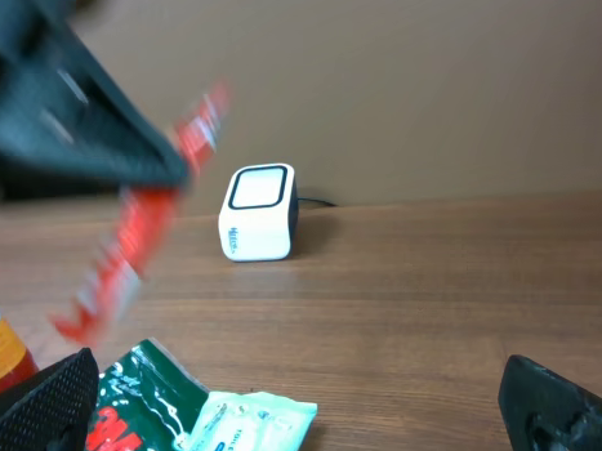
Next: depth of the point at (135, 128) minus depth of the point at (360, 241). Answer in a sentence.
That's about -14.4 inches.
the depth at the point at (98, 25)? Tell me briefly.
23.1 inches, roughly.
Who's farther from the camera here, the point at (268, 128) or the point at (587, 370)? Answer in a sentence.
The point at (268, 128) is more distant.
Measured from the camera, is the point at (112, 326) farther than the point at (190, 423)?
Yes
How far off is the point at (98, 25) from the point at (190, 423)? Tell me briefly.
Best guess: 21.8 inches.
